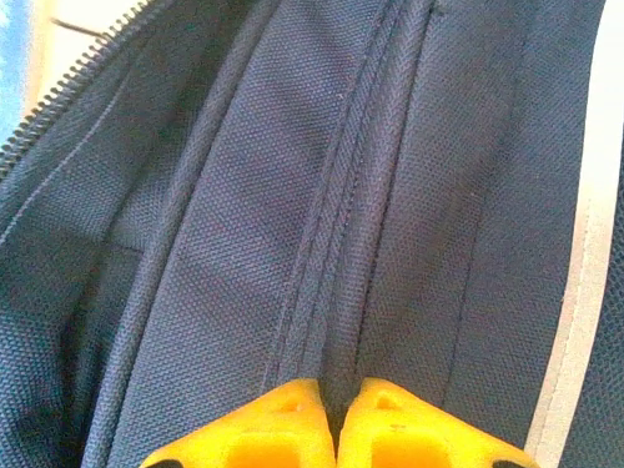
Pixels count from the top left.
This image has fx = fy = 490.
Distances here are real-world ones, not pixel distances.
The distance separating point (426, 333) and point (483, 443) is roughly 0.044 metres.
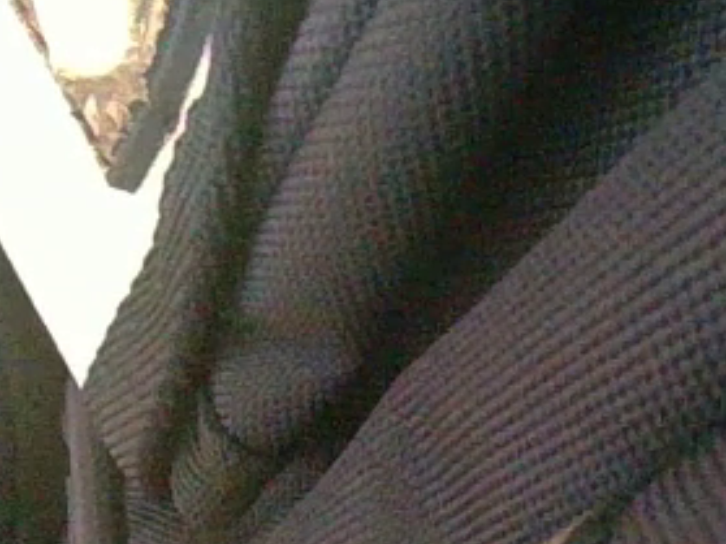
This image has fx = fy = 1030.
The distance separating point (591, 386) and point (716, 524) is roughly 0.015 metres.
